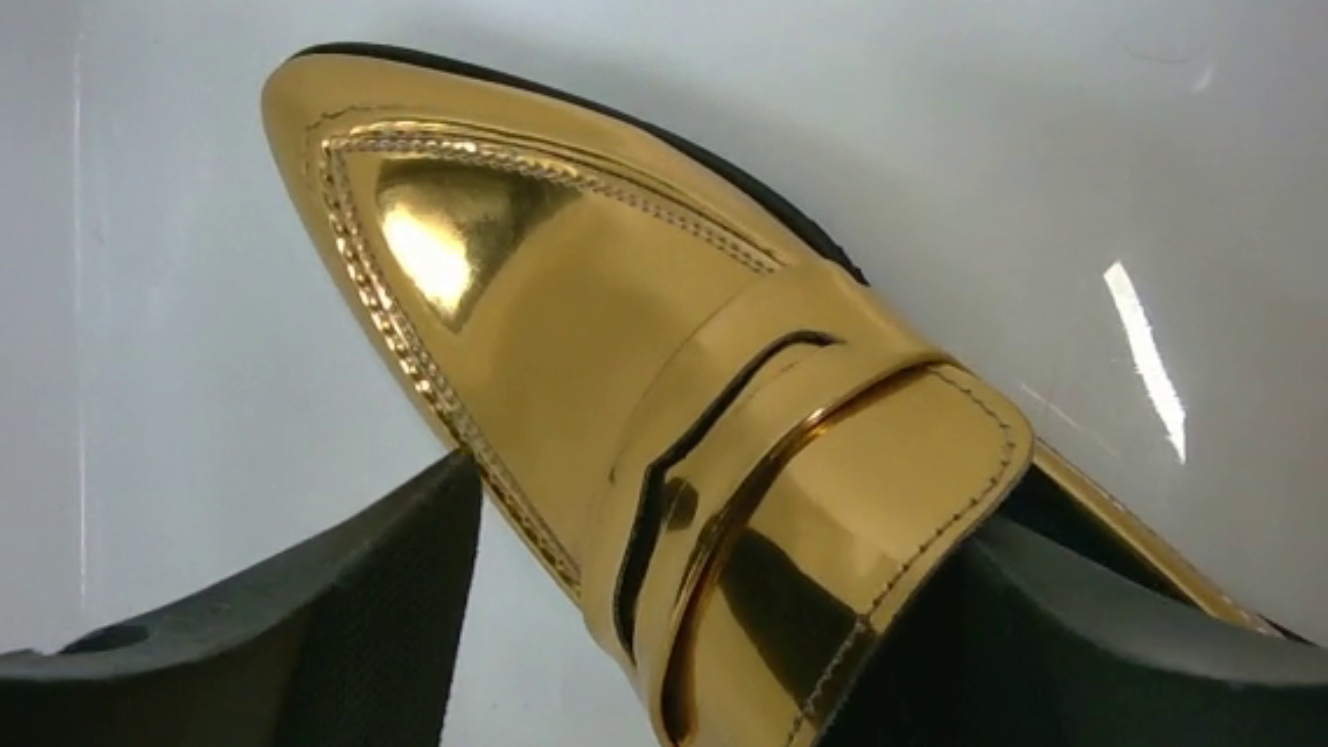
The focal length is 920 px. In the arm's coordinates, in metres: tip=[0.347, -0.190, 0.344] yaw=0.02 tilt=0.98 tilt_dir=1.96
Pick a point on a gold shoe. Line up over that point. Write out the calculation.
Gold shoe: at (621, 344)
Going straight down, the gripper lands at: (670, 461)
Error right in the image: about -0.009 m
Error up in the image: about 0.019 m
Image right, in the arm's axes = (cos(yaw), sin(yaw)) = (cos(0.02), sin(0.02)) = (1.000, 0.020)
Image up, in the arm's axes = (-sin(yaw), cos(yaw)) = (-0.020, 1.000)
Move = error right * image right + error up * image up = -0.009 * (1.000, 0.020) + 0.019 * (-0.020, 1.000) = (-0.009, 0.019) m
New position = tip + move = (0.347, -0.190) + (-0.009, 0.019) = (0.338, -0.171) m
Distance to move = sqrt((-0.009)^2 + 0.019^2) = 0.021 m
Lined up before moving (within 0.02 m)? 0.021 >= 0.02, so no
